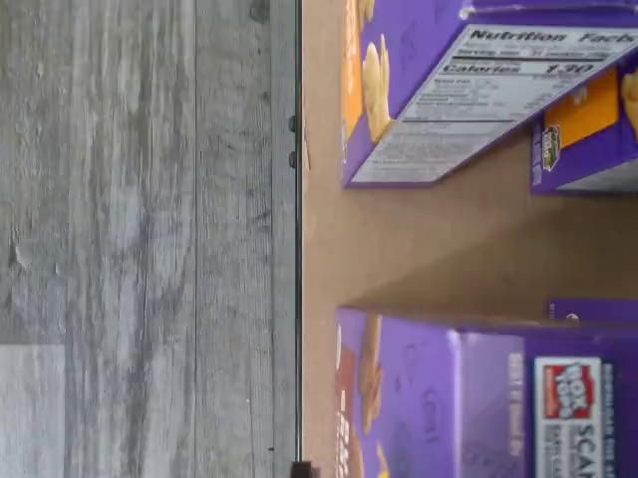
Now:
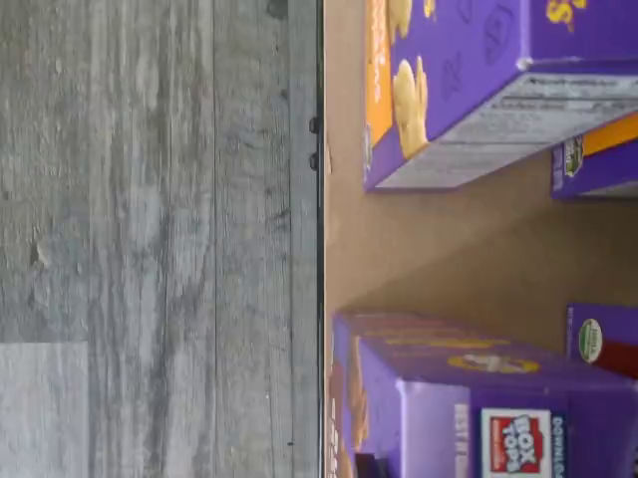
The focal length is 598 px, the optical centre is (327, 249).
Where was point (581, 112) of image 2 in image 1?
[537, 77]
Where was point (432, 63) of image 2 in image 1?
[392, 38]
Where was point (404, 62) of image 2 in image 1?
[370, 45]
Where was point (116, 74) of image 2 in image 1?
[97, 76]
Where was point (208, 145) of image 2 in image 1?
[190, 147]
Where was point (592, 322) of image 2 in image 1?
[572, 315]
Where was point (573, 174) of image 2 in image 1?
[551, 168]
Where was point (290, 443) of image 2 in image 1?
[271, 448]
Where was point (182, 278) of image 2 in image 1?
[162, 279]
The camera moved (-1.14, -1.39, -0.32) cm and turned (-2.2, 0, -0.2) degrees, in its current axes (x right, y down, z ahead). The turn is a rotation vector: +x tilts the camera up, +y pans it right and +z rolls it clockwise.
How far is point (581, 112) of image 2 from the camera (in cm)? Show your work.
In image 1: (537, 77)
Lens distortion: small
Corrected for the turn = (537, 77) rotated by (2.2, 0, 0.2) degrees = (540, 53)
Parallax in y = 53 - 112 = -59 px
Pixels from centre = 53 - 249 = -196 px
Depth = (focal length * move down - pixels from centre * move ahead) / parallax = (598 * (-1.39) - (-196) * (-0.32)) / (-59) = (-831.22 - 62.72) / (-59) = -893.94 / (-59) = 15.2 cm
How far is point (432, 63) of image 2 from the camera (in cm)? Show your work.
In image 1: (392, 38)
Lens distortion: small
Corrected for the turn = (392, 38) rotated by (2.2, 0, 0.2) degrees = (394, 12)
Parallax in y = 12 - 63 = -51 px
Pixels from centre = 12 - 249 = -237 px
Depth = (focal length * move down - pixels from centre * move ahead) / parallax = (598 * (-1.39) - (-237) * (-0.32)) / (-51) = (-831.22 - 75.84) / (-51) = -907.06 / (-51) = 17.8 cm
